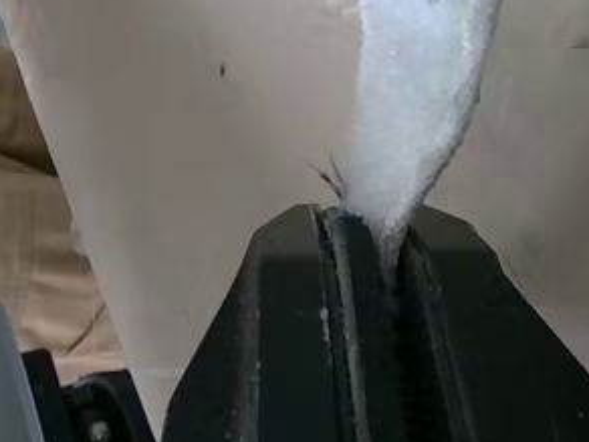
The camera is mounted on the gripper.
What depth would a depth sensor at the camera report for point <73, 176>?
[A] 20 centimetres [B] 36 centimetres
[A] 20 centimetres
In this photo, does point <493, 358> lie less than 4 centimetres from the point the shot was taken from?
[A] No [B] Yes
[A] No
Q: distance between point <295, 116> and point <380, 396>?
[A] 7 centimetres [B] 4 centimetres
[A] 7 centimetres
